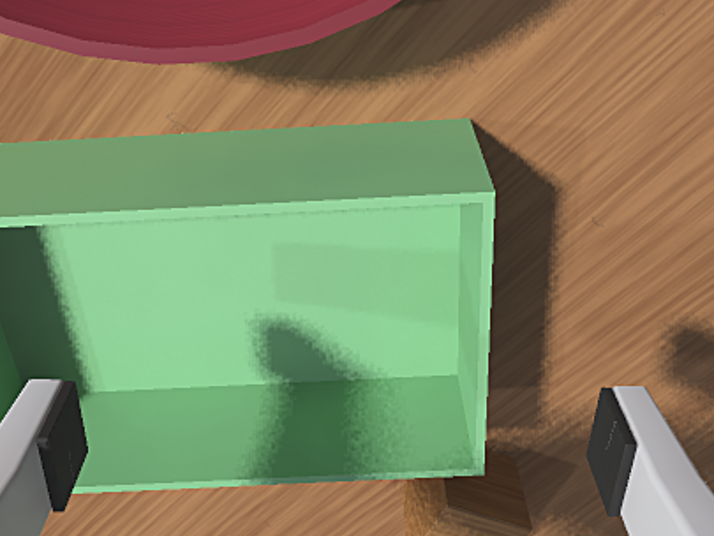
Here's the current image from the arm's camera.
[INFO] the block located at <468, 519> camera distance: 0.235 m
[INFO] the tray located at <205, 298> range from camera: 0.222 m
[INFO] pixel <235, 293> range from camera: 0.221 m
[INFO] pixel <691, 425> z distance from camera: 0.256 m
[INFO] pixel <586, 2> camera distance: 0.180 m
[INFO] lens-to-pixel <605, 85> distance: 0.192 m
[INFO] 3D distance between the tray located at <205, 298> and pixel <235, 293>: 0.009 m
